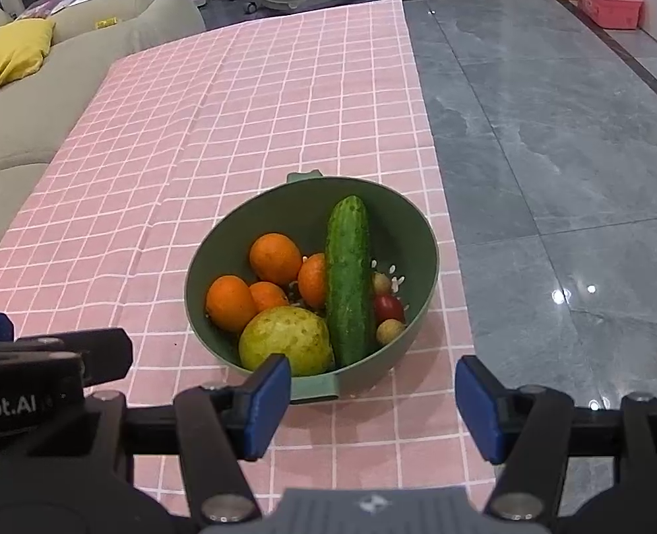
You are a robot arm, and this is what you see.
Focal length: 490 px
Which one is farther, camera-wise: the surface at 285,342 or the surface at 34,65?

The surface at 34,65.

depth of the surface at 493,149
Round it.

Approx. 47 inches.

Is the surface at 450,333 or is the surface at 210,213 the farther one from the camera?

The surface at 210,213.

